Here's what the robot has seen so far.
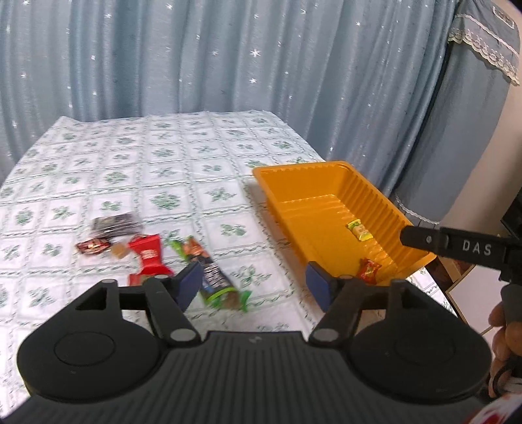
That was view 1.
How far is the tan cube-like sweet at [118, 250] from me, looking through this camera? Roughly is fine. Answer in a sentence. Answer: The range from the camera to the tan cube-like sweet at [118, 250] is 0.30 meters.
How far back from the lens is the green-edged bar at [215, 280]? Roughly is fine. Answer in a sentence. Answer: From the look of it, the green-edged bar at [215, 280] is 0.29 meters from the camera.
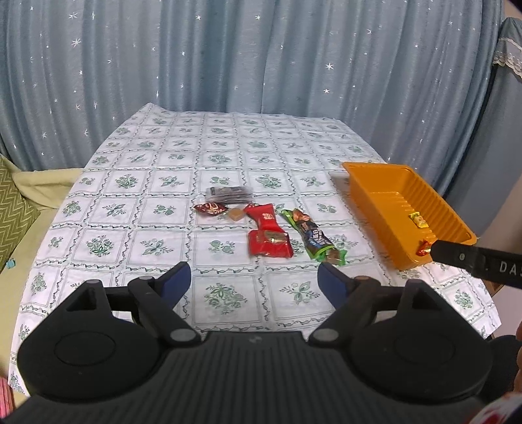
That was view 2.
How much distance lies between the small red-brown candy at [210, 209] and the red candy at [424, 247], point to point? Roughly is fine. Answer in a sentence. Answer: Between the small red-brown candy at [210, 209] and the red candy at [424, 247], the distance is 0.40 meters.
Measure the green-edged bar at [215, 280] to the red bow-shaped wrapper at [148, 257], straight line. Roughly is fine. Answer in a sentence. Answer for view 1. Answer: The straight-line distance between the green-edged bar at [215, 280] and the red bow-shaped wrapper at [148, 257] is 0.09 meters.
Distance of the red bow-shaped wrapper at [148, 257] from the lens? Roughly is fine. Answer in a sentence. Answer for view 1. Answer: Measured from the camera, the red bow-shaped wrapper at [148, 257] is 0.29 meters away.
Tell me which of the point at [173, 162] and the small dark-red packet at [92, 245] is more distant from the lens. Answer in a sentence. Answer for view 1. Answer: Of the point at [173, 162] and the small dark-red packet at [92, 245], the one with the larger depth is the point at [173, 162].
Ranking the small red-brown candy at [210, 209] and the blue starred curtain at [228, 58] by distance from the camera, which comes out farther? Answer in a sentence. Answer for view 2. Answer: Of the small red-brown candy at [210, 209] and the blue starred curtain at [228, 58], the more distant from the viewpoint is the blue starred curtain.
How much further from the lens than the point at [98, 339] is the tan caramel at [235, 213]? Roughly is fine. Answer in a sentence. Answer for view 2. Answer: With the point at [98, 339] set to zero depth, the tan caramel at [235, 213] sits at 0.36 meters.
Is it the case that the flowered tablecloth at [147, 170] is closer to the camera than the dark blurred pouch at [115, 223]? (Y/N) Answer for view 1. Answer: N
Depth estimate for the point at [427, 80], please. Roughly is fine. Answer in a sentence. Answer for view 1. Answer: The point at [427, 80] appears at a camera distance of 0.91 meters.
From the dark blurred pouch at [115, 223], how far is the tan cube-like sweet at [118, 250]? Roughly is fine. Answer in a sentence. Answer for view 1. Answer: Measured point to point, the dark blurred pouch at [115, 223] and the tan cube-like sweet at [118, 250] are 0.04 meters apart.
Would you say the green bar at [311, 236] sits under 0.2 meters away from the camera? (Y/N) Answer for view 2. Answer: N
